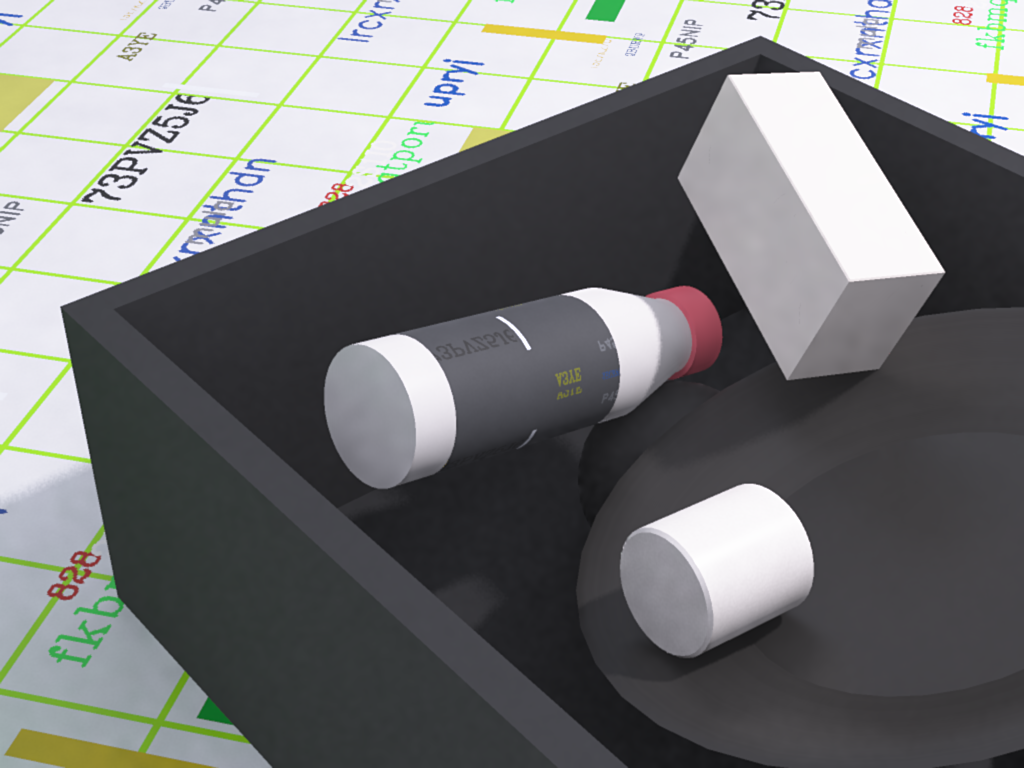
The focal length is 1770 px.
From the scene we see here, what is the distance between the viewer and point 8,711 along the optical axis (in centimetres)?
56.9

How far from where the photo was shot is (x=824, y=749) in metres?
0.44

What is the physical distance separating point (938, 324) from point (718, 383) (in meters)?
0.14

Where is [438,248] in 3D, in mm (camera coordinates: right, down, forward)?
(-26, -47, 616)

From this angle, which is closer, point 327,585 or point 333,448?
point 327,585

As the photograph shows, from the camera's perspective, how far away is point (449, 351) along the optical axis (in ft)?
1.70

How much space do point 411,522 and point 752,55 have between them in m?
0.22

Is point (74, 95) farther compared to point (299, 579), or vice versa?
point (74, 95)

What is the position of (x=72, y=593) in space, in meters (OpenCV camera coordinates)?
(-0.152, 0.073, 0.613)

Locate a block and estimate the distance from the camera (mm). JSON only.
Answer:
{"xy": [807, 225], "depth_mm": 539}

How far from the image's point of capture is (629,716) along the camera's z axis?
0.56 meters

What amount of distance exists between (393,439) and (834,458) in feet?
0.47

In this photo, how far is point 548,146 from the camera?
24.67 inches

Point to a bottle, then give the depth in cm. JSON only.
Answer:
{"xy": [509, 378], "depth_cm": 52.5}

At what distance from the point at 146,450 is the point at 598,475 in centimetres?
14.8

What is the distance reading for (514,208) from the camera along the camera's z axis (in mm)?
630

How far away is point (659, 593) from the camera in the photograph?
1.590 ft

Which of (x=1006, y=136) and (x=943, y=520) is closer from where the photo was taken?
(x=943, y=520)

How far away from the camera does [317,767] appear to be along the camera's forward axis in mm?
514
